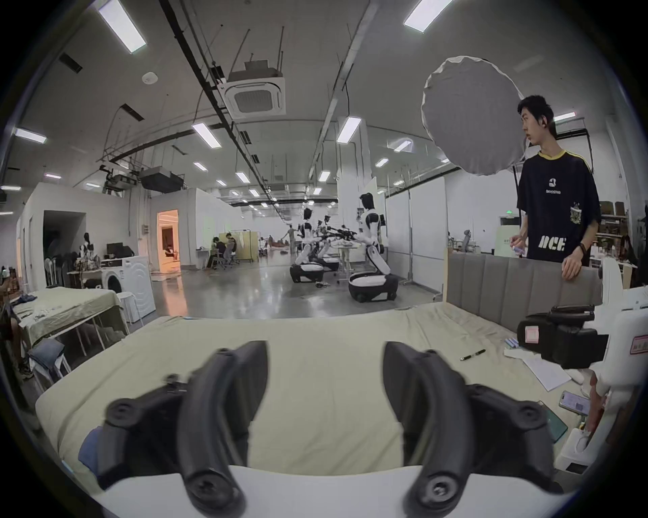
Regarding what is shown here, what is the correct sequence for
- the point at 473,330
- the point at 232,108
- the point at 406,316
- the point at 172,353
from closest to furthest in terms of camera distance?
1. the point at 172,353
2. the point at 473,330
3. the point at 406,316
4. the point at 232,108

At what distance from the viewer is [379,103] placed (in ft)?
14.726

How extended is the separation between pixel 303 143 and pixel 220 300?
6.816 m

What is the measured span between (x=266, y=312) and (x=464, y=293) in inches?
90.29

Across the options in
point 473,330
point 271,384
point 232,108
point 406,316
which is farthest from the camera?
point 232,108

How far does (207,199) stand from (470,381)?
28.372 ft

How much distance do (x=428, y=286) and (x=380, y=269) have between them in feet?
3.240

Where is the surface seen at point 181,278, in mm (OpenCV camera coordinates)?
(-4270, 544, 4676)

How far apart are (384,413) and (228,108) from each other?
13.163ft

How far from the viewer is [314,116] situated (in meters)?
5.319

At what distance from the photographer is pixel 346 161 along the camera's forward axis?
235.47 inches

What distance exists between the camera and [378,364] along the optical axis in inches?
23.89

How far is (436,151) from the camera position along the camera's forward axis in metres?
6.986

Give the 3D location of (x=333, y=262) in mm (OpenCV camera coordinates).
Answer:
(247, 73, 5152)

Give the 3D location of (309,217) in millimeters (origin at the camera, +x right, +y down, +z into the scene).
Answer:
(-329, -932, 4092)

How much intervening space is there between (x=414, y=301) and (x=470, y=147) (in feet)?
6.939

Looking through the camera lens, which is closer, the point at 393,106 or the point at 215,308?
the point at 215,308

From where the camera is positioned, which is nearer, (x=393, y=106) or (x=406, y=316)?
(x=406, y=316)

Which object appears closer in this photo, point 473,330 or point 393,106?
point 473,330

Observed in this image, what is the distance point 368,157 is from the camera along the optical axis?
5980 millimetres

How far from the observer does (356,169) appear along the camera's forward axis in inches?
237.53

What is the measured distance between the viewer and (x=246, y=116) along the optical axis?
2691mm

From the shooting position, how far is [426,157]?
7.568 m
